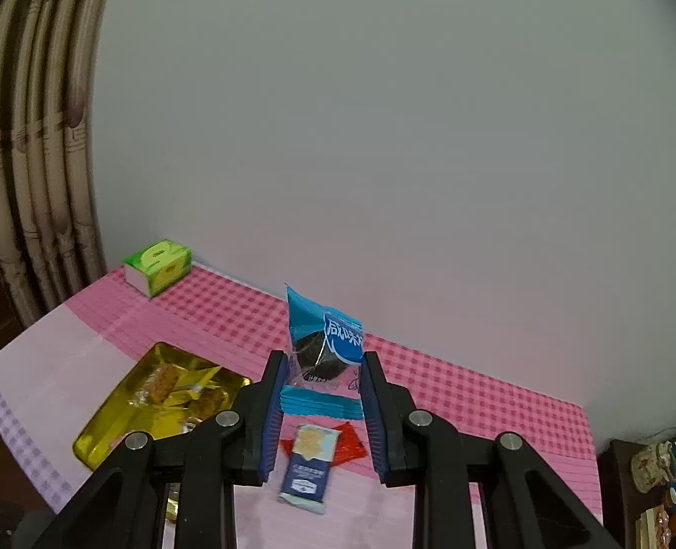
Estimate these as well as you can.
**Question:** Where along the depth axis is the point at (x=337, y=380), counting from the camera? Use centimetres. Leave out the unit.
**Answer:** 10.4

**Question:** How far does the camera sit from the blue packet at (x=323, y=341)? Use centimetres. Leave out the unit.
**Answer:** 11.3

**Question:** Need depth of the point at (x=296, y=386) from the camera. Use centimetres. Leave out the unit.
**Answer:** 9.9

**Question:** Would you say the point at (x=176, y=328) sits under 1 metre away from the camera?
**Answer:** Yes

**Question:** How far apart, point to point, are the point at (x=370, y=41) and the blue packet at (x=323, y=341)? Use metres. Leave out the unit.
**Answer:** 0.480

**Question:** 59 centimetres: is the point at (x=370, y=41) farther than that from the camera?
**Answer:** No

